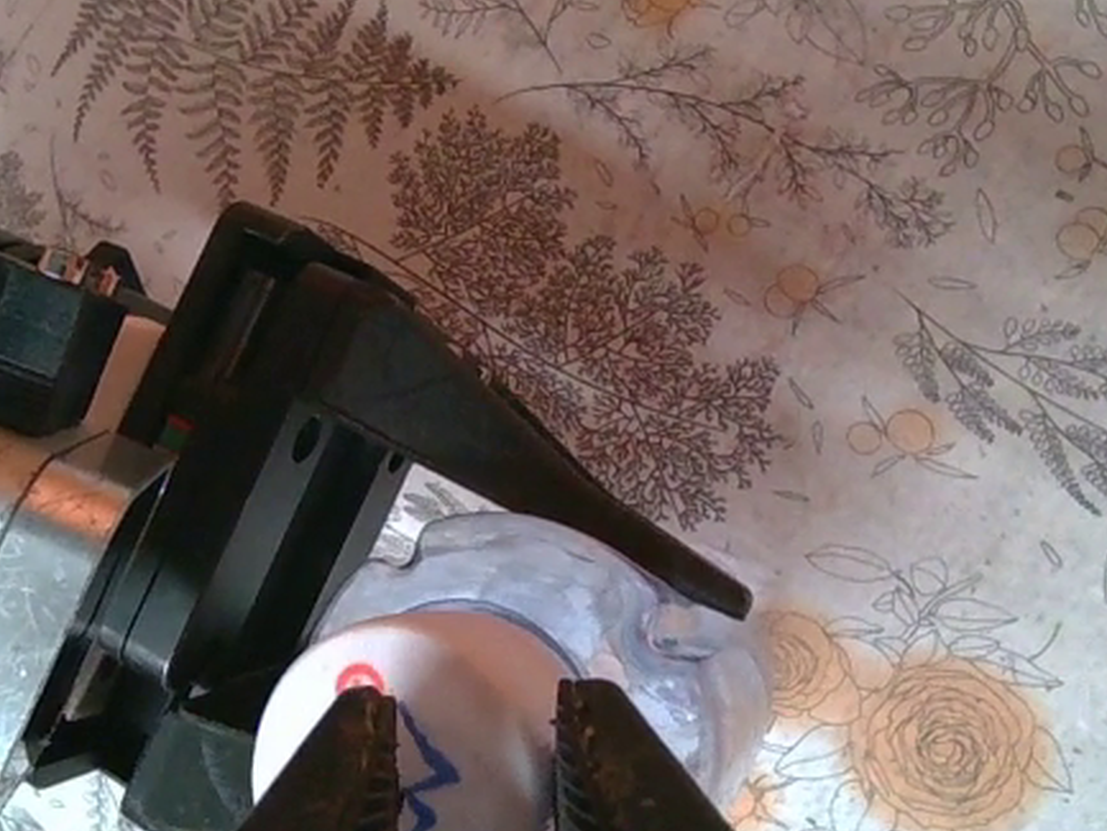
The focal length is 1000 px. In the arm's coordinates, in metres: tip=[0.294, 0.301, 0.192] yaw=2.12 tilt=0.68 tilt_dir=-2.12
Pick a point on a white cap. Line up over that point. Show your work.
White cap: pixel (469, 676)
Where the gripper would land: (479, 731)
Error right in the picture ≈ 0.000 m
Error up in the picture ≈ 0.006 m
Picture right, in the arm's axes = (cos(yaw), sin(yaw)) = (cos(2.12), sin(2.12)) = (-0.522, 0.853)
Picture up, in the arm's axes = (-sin(yaw), cos(yaw)) = (-0.853, -0.522)
Move = error right × picture right + error up × picture up = 0.000 × (-0.522, 0.853) + 0.006 × (-0.853, -0.522) = (-0.005, -0.003) m
Target = tip + move = (0.294, 0.301) + (-0.005, -0.003) = (0.289, 0.298) m
Length of the move = √((-0.005)² + (-0.003)²) = 0.006 m
Already lined up (within 0.02 m)? 0.006 < 0.02, so yes
